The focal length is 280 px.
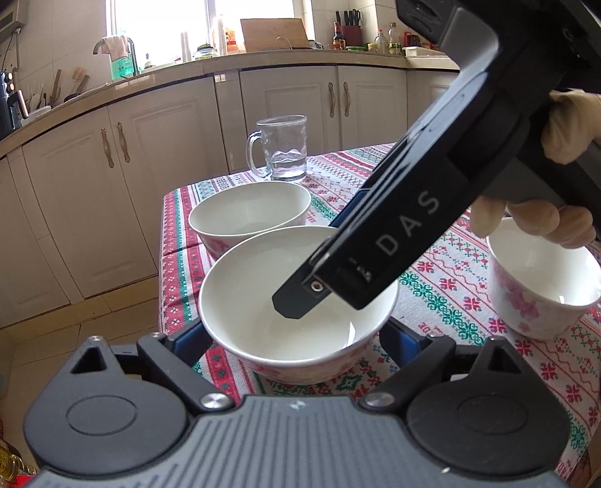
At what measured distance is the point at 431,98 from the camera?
3.136 feet

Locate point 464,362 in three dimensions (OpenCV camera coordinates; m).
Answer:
(0.057, 0.038, 0.078)

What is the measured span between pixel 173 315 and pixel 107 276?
3.188 ft

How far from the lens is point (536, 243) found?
193 mm

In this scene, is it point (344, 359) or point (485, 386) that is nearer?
point (485, 386)

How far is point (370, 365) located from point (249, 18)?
1564mm

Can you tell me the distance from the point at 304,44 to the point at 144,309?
1.485 metres

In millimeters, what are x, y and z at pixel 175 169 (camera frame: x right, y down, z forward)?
(-421, -285, 870)

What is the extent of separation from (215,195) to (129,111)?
0.743m

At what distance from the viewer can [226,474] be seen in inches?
1.40

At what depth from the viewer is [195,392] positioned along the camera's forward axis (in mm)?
61

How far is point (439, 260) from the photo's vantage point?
0.234m

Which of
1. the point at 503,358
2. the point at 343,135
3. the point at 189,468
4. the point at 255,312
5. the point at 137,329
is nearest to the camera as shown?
the point at 189,468

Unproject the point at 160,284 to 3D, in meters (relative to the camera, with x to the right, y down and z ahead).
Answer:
(-0.136, 0.031, 0.254)

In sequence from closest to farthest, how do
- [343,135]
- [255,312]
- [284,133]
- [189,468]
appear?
[189,468], [255,312], [284,133], [343,135]

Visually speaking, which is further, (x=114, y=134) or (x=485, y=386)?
(x=114, y=134)

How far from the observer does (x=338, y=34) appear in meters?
1.169

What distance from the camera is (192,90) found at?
0.758 m

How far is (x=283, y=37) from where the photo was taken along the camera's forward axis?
44.06 inches

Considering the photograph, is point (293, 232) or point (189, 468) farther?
point (293, 232)

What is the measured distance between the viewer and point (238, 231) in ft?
0.910

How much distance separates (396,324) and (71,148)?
1.035m

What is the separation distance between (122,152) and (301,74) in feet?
2.247
